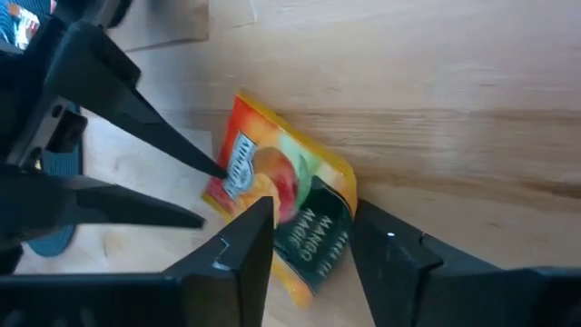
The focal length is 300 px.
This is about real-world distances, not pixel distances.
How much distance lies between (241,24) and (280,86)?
33 mm

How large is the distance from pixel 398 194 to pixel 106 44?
12.6 cm

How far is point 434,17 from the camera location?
8.1 cm

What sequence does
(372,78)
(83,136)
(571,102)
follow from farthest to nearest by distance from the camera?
(83,136), (372,78), (571,102)

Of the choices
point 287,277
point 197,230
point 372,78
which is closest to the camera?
point 372,78

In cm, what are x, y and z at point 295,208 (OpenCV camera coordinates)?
(0.2, 1.8, 11.4)

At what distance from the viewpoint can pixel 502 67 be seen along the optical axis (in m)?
0.07

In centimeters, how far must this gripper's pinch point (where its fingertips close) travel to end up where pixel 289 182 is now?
1.6

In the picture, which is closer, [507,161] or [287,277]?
[507,161]

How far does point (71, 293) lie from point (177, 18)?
0.470ft

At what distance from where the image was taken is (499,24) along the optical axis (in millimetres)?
73

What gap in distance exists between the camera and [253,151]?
12.5 centimetres

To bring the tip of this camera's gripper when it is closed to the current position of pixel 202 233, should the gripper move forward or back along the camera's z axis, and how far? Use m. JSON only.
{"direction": "forward", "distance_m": 0.051}

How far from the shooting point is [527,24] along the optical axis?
0.230ft

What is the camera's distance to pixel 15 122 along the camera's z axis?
0.375ft

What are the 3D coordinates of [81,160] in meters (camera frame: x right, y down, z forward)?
(-0.170, -0.001, 0.239)

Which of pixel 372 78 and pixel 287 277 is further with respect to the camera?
pixel 287 277

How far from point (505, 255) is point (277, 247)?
0.08 m

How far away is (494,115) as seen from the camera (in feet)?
0.25

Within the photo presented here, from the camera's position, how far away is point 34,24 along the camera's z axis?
0.25m

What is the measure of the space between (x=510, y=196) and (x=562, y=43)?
3.8 cm

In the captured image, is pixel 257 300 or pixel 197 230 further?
pixel 197 230

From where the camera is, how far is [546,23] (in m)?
0.07

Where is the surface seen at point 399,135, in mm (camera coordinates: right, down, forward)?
(34, -8, 91)

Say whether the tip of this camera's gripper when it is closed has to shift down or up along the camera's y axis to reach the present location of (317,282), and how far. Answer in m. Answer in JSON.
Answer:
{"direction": "down", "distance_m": 0.028}

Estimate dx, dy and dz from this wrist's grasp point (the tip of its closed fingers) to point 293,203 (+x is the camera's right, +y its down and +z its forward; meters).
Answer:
(-0.009, -0.002, 0.005)

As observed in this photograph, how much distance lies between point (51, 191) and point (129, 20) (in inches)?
4.28
